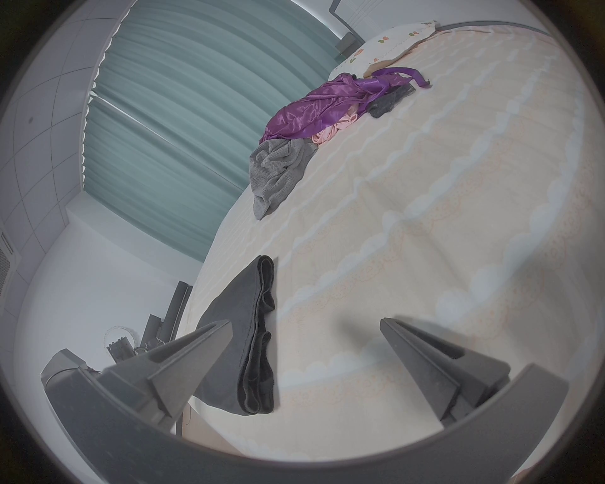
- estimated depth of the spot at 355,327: 0.11 m
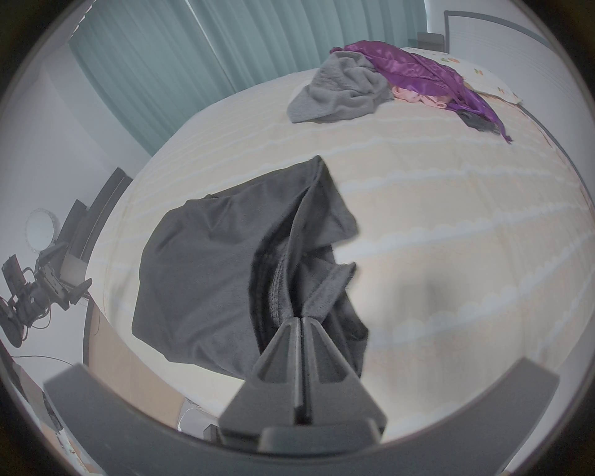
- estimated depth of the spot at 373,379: 0.09 m
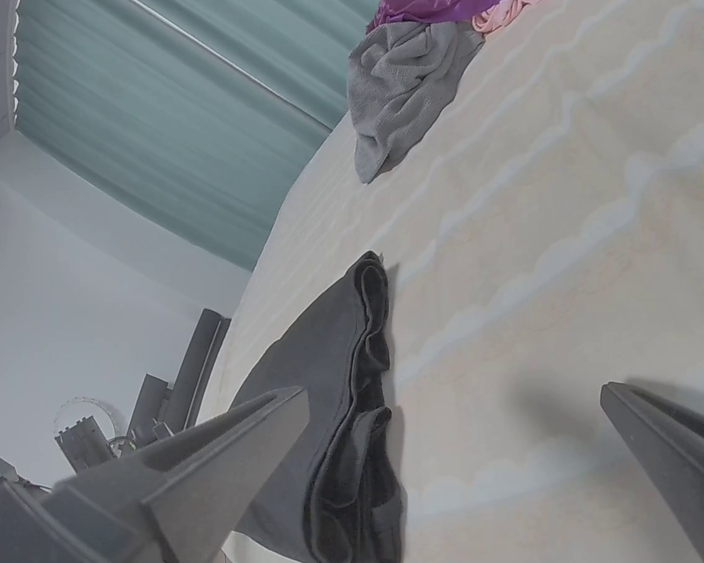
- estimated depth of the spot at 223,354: 1.05 m
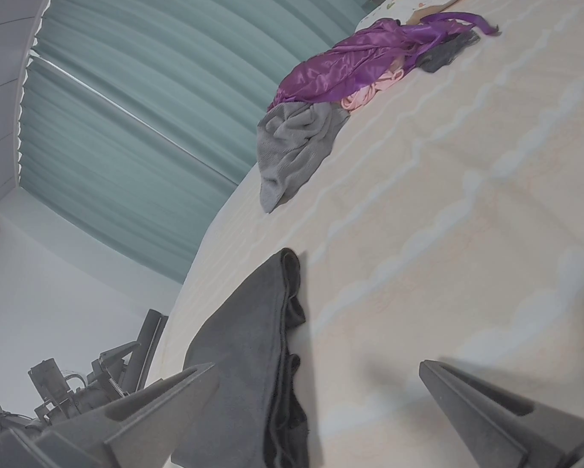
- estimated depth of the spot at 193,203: 1.92 m
